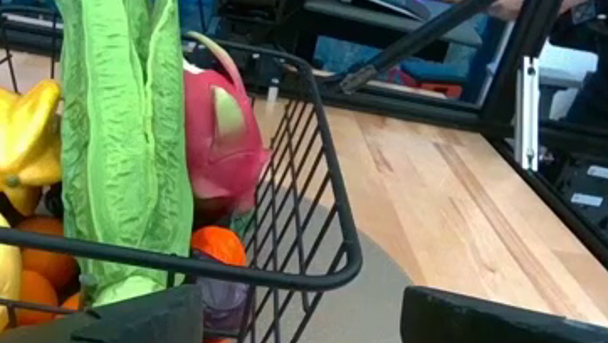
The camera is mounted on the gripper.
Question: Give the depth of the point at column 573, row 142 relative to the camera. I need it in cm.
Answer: 75 centimeters

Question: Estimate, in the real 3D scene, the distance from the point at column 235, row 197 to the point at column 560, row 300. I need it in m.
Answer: 0.25 meters

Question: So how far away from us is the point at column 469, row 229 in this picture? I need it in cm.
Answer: 49 centimeters

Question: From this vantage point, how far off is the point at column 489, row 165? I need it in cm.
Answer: 66 centimeters

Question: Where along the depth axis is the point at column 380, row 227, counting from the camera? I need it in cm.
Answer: 45 centimeters

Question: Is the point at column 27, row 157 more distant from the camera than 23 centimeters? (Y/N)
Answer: Y

